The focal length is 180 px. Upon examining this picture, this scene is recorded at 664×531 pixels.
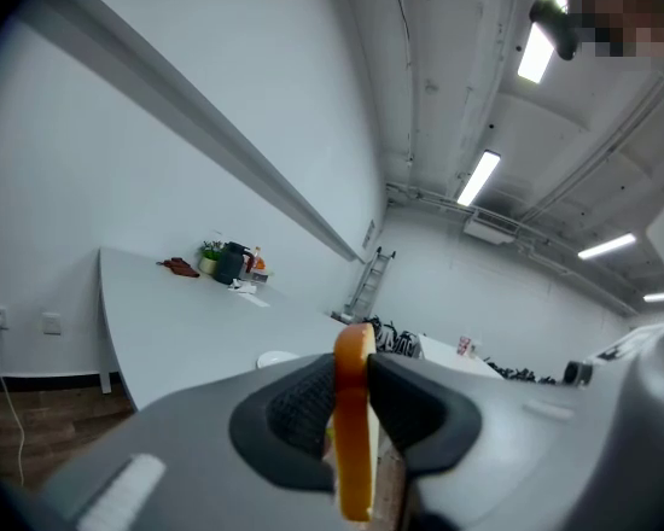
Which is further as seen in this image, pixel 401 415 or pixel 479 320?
pixel 479 320

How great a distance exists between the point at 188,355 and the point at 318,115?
5.066 ft

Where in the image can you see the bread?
(354,439)

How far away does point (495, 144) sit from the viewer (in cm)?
159.8

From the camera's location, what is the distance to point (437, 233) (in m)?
3.536

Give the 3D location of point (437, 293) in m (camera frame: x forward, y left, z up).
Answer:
(3.303, -2.121, -0.580)

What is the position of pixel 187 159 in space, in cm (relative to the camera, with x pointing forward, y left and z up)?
(68.4, 70.2, 50.3)

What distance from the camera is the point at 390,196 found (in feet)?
12.103

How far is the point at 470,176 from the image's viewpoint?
1.856 m

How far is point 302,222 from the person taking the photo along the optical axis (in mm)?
1720

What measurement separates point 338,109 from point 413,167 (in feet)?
6.632

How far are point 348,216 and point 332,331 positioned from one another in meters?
1.692

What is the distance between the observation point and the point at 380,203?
3.341 m

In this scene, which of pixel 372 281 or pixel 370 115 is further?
pixel 372 281

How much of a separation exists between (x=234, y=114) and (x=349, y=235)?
6.451 feet

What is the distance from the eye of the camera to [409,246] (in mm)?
3670

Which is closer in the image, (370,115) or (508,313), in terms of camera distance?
(370,115)

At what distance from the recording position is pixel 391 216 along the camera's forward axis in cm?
392.8
